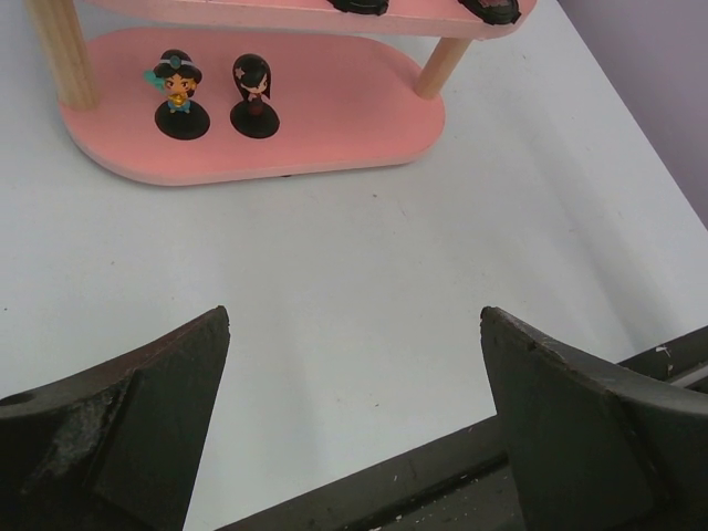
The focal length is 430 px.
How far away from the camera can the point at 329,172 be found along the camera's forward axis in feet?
1.505

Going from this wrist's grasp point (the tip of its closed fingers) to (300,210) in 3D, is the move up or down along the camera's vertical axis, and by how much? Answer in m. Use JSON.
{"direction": "up", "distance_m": 0.075}

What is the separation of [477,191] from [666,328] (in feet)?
0.951

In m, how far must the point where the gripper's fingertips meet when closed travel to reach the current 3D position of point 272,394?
0.226

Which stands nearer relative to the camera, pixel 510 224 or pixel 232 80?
pixel 232 80

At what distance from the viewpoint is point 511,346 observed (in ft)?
0.392

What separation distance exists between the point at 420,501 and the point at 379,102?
1.320 ft

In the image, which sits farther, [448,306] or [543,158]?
[543,158]

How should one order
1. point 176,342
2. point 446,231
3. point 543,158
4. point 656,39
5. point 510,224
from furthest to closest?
point 656,39 → point 543,158 → point 510,224 → point 446,231 → point 176,342

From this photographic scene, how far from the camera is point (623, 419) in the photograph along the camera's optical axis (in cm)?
6.9

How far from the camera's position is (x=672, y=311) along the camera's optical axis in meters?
0.545

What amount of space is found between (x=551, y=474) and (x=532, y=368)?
23mm

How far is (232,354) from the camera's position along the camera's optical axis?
1.151 feet

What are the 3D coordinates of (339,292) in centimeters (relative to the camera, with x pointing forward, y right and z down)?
(40.5, -1.8, 2.2)

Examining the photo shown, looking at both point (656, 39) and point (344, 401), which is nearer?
point (344, 401)

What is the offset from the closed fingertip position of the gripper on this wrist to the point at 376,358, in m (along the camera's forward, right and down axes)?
(0.241, 0.019, 0.063)

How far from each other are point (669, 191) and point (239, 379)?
0.684m

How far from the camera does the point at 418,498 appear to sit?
0.352m

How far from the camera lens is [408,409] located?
0.380 meters

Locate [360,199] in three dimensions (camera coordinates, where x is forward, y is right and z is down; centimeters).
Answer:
(45.7, 0.2, -7.3)

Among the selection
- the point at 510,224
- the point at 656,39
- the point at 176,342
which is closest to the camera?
the point at 176,342

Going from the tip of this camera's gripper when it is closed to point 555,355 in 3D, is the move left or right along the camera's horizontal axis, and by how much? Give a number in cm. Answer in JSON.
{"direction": "right", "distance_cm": 4.7}

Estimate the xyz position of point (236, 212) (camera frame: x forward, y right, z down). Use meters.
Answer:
(0.404, -0.114, -0.052)

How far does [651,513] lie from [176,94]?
1.341ft

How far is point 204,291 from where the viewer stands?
0.364 metres

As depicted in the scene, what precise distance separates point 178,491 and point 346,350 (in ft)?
0.913

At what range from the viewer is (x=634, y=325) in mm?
513
